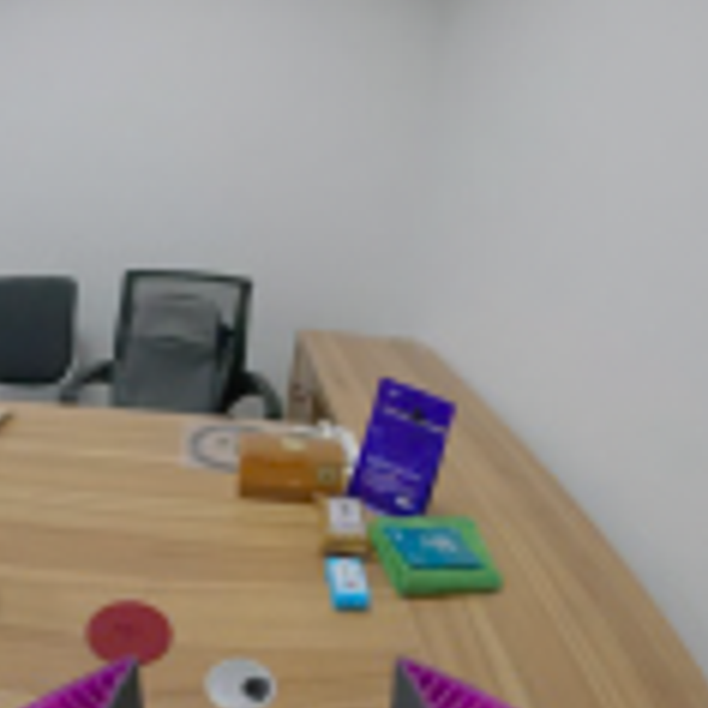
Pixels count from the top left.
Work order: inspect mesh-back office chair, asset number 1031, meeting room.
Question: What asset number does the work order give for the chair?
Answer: 1031

Question: Checking: how far is pixel <519, 447> from my camera right now? [centimeters] Roughly is fine. Return JSON.
Answer: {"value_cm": 117}

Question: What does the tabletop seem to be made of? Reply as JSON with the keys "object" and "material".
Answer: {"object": "tabletop", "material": "wood or wood-look laminate"}

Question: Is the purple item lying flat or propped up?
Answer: It is propped up, leaning back slightly.

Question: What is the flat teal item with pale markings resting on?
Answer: A green, pad-like object

